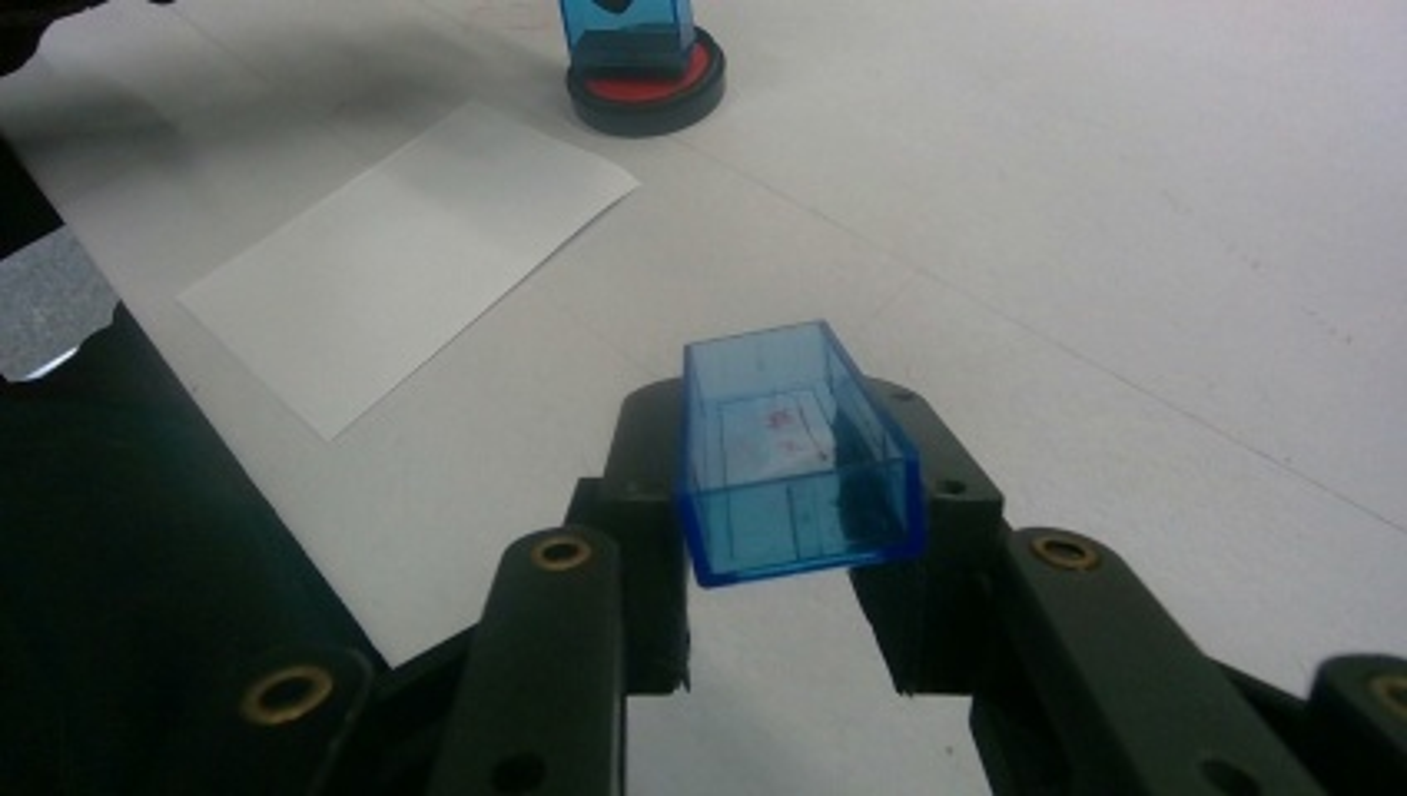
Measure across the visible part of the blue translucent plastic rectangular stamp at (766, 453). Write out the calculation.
Physical span ~ 2.5 cm
Edge pixels: (682, 466), (902, 434)
Apparent span = sqrt((902 - 682)**2 + (466 - 434)**2) = 222 px
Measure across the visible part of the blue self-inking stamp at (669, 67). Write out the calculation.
Physical span ~ 6.4 cm
Edge pixels: (572, 67), (725, 67)
Apparent span = 725 - 572 = 153 px
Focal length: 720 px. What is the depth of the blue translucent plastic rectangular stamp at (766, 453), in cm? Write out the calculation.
Distance from the camera = focal length * physical span / apparent span = 720 * 2.5 / 222 = 8.1 cm
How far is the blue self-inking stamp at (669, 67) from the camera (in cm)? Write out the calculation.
Distance from the camera = focal length * physical span / apparent span = 720 * 6.4 / 153 = 30.1 cm
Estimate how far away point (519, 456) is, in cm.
21.8
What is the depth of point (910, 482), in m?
0.074
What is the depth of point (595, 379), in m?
0.231
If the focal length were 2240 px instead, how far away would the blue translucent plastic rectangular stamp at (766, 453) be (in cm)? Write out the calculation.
Distance from the camera = focal length * physical span / apparent span = 2240 * 2.5 / 222 = 25.2 cm
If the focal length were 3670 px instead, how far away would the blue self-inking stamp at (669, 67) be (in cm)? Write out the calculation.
Distance from the camera = focal length * physical span / apparent span = 3670 * 6.4 / 153 = 153.5 cm
